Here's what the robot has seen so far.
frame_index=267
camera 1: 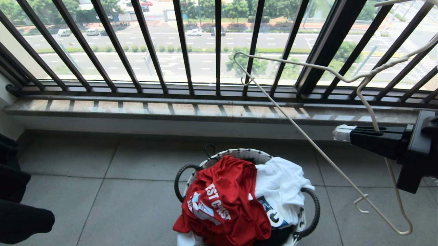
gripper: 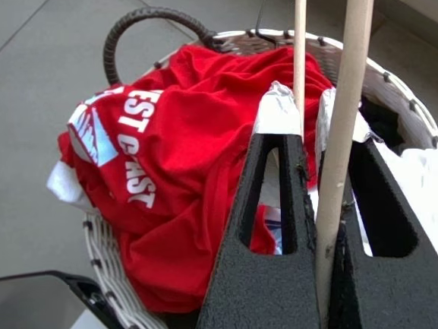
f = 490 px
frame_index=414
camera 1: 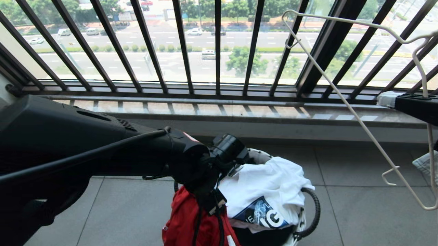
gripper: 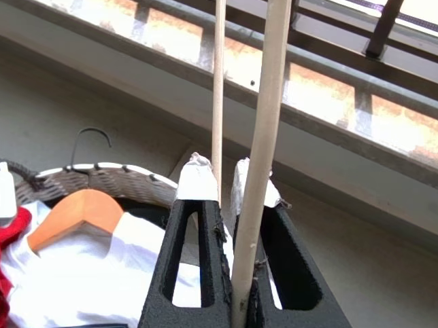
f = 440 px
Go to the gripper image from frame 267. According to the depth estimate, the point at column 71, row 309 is 0.59 metres from the camera.
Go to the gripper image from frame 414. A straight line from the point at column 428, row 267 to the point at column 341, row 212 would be 0.17 metres long.
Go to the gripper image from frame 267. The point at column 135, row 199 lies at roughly 0.43 metres from the camera.
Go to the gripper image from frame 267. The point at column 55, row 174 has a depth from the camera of 0.54 metres.
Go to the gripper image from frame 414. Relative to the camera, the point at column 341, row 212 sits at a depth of 0.85 metres.
